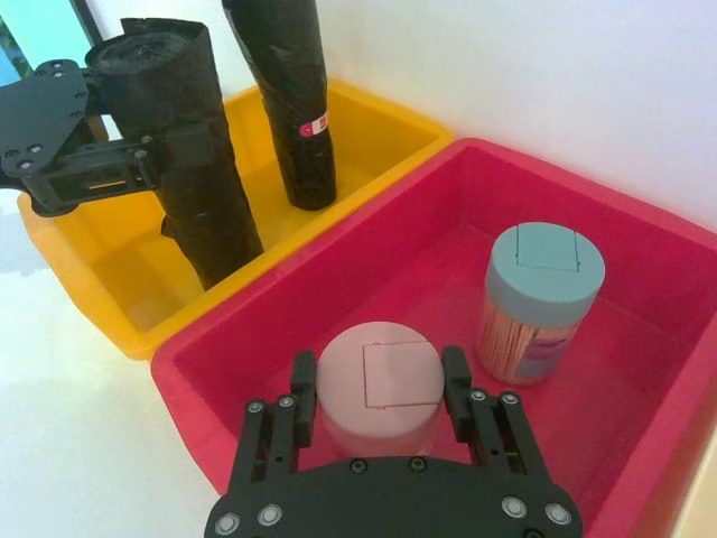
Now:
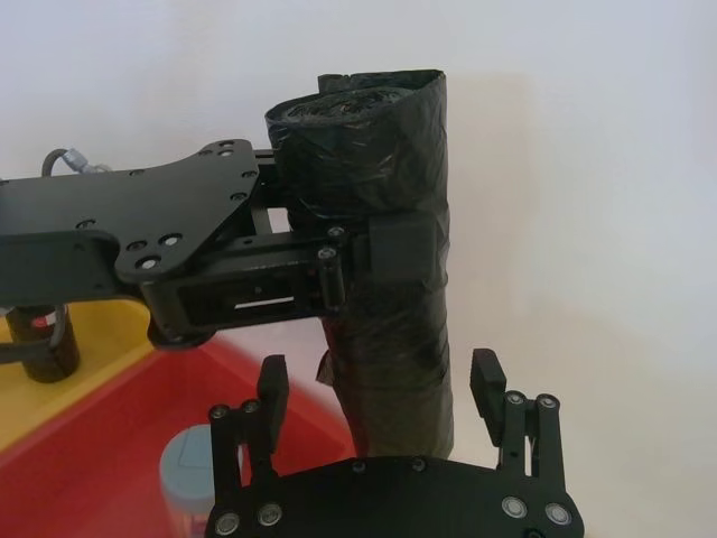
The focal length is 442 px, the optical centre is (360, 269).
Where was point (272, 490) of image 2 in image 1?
on the gripper
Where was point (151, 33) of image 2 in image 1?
out of view
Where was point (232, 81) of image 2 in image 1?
out of view
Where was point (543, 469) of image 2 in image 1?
on the gripper
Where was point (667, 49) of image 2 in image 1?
out of view
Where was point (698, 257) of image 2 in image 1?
out of view
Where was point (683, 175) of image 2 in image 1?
out of view
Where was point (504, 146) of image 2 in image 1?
out of view
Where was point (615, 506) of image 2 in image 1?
out of view
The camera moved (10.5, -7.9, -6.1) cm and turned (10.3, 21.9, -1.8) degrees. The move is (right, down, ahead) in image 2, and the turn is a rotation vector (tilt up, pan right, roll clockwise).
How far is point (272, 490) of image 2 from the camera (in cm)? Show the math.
In image 1: it moves with the camera, so can't triangulate
Depth ~ 10.5 cm
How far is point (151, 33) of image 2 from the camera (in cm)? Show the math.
In image 1: out of view, so can't triangulate
Depth ~ 27.4 cm
